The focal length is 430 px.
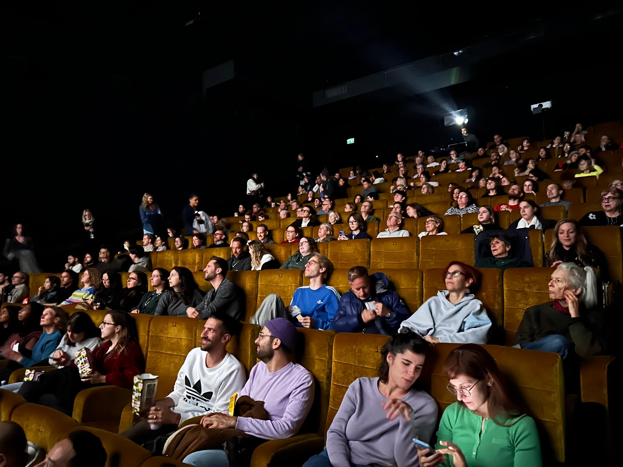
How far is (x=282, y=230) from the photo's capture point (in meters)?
3.64

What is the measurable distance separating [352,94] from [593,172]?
4.68 metres

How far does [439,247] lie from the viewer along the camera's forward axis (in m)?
2.23

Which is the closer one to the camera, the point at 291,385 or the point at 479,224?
the point at 291,385

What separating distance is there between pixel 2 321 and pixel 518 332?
2714 mm

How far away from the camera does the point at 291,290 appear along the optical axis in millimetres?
2223

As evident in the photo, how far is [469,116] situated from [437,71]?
0.98 m

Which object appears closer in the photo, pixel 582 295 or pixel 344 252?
pixel 582 295

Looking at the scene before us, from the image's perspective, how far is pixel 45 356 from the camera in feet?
7.00

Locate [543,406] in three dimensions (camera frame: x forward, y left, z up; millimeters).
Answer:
(935, -501, -374)

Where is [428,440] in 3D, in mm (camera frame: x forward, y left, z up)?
(1046, -283, -501)

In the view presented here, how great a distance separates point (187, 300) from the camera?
95.0 inches

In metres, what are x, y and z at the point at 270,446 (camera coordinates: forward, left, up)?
(1.06, 0.10, -0.52)

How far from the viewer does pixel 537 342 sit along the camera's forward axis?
4.15ft

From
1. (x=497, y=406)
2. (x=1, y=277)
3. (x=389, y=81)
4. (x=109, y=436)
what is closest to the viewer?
(x=497, y=406)

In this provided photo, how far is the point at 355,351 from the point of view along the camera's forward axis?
126 centimetres

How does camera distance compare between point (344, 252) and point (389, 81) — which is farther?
point (389, 81)

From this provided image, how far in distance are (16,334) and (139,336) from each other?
1.01m

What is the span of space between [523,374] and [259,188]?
223 inches

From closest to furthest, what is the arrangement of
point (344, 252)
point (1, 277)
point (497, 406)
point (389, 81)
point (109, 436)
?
1. point (497, 406)
2. point (109, 436)
3. point (344, 252)
4. point (1, 277)
5. point (389, 81)

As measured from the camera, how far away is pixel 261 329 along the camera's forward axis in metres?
1.54

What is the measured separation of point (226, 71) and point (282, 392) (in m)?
5.89

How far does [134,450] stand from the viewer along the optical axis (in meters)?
1.03
